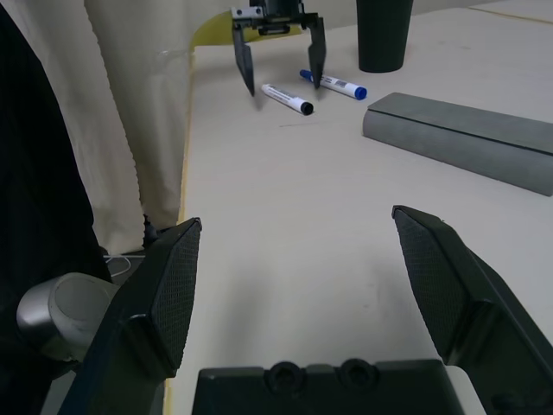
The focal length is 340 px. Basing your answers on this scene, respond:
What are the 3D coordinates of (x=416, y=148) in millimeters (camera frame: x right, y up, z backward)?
(125, 52, -298)

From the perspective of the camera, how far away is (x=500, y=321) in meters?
0.07

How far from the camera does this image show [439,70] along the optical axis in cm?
46.0

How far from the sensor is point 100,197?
4.021 feet

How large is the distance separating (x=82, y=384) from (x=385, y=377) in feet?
0.19

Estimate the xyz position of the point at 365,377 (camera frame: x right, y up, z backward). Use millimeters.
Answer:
(17, -31, -63)

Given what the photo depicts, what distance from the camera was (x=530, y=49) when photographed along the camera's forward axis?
0.48 meters

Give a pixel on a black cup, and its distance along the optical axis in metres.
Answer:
(384, 34), 0.448 metres

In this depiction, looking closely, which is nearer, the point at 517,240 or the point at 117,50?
the point at 517,240

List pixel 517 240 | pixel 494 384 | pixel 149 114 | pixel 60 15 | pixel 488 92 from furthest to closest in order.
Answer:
pixel 149 114 → pixel 60 15 → pixel 488 92 → pixel 517 240 → pixel 494 384

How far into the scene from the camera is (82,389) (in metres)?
0.06

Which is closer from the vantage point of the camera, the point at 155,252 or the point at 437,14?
the point at 155,252

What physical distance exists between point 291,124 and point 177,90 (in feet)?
3.03

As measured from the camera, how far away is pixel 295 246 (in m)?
0.22

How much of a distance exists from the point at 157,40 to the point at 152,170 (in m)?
0.47

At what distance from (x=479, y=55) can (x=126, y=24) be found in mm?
988

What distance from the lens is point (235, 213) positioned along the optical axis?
0.847 feet

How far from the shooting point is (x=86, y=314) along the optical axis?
37.6 cm
